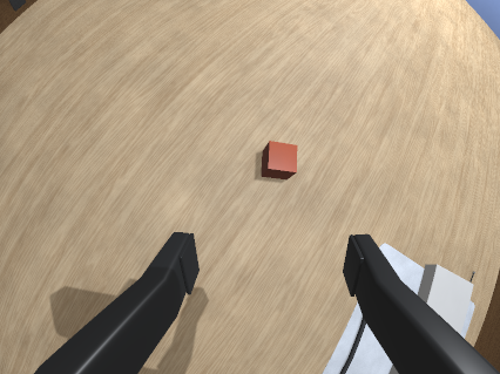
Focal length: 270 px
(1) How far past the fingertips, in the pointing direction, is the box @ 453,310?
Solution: 13.7 cm
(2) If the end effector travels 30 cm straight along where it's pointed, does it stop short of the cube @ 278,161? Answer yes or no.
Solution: no
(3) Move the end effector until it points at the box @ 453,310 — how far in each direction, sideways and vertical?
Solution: right by 26.9 cm; down by 20.9 cm
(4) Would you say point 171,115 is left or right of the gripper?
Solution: left
